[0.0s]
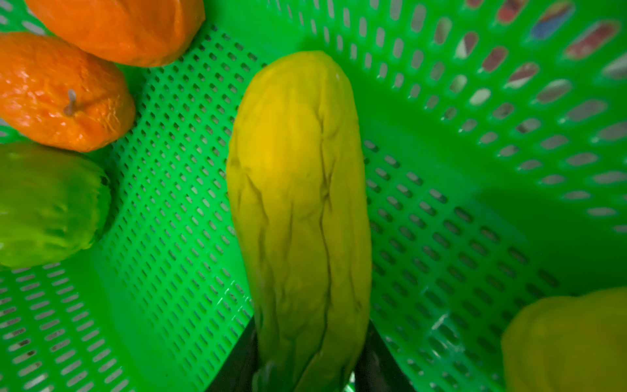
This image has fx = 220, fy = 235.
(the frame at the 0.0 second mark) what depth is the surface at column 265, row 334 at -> Around 6.6 centimeters
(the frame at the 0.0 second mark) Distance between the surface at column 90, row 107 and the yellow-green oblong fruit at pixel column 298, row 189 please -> Around 13.8 centimeters
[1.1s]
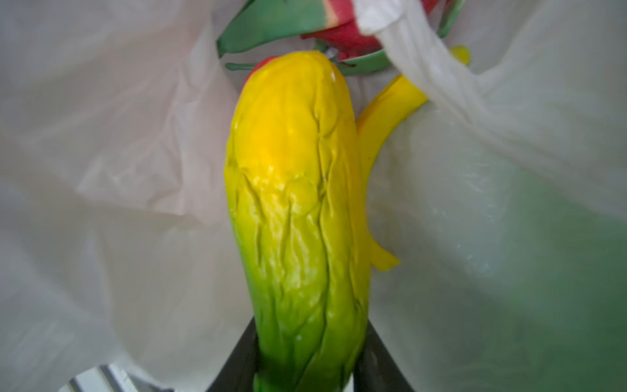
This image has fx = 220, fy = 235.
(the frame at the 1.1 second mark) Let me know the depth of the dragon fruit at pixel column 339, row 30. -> Around 11.8 centimeters
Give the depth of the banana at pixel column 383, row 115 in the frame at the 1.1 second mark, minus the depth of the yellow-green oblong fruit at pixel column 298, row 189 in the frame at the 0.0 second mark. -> 7.2 centimeters
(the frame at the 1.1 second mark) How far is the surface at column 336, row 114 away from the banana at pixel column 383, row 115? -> Around 8.4 centimeters
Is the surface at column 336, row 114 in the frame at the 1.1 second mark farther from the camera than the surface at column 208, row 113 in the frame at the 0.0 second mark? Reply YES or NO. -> NO
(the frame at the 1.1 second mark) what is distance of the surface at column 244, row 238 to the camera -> Around 6.6 centimeters
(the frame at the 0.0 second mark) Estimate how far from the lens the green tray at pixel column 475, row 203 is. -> Around 8.9 centimeters
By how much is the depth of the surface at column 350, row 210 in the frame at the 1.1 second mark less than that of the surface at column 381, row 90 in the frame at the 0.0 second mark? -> 2.8 centimeters
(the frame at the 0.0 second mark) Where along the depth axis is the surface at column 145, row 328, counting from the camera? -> Around 14.5 centimeters
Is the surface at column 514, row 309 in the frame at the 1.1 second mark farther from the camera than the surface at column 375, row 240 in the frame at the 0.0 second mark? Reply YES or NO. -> YES
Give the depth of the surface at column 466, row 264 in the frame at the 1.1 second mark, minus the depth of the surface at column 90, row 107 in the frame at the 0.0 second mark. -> 2.6 centimeters
